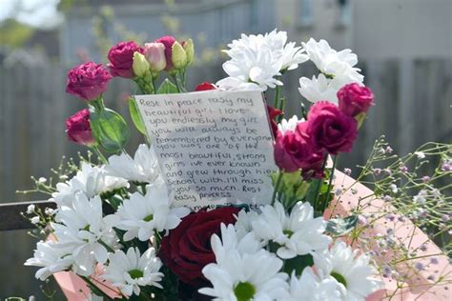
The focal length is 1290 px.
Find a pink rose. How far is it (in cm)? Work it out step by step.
Position in the image: (331, 128)
Edge pixels: (311, 107), (351, 149)
Apparent size = sqrt((351 - 311)^2 + (149 - 107)^2) = 58 px
True size: about 4.0 cm
Depth = focal length * true size / apparent size = 1290 * 4.0 / 58 = 89.0 cm
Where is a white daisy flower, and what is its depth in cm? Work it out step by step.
Position in the image: (85, 231)
Edge pixels: (76, 193), (92, 272)
Apparent size = sqrt((92 - 76)^2 + (272 - 193)^2) = 81 px
True size: about 6.0 cm
Depth = focal length * true size / apparent size = 1290 * 6.0 / 81 = 95.6 cm
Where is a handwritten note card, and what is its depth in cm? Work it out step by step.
Position in the image: (212, 146)
Edge pixels: (136, 95), (272, 189)
Apparent size = sqrt((272 - 136)^2 + (189 - 95)^2) = 165 px
True size: about 12.4 cm
Depth = focal length * true size / apparent size = 1290 * 12.4 / 165 = 96.9 cm
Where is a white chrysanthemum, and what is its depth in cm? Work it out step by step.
Position in the image: (259, 61)
Edge pixels: (216, 83), (299, 47)
Apparent size = sqrt((299 - 216)^2 + (83 - 47)^2) = 90 px
True size: about 6.9 cm
Depth = focal length * true size / apparent size = 1290 * 6.9 / 90 = 98.9 cm
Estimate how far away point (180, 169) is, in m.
0.990
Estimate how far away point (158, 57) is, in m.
1.011
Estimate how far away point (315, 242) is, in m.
0.908
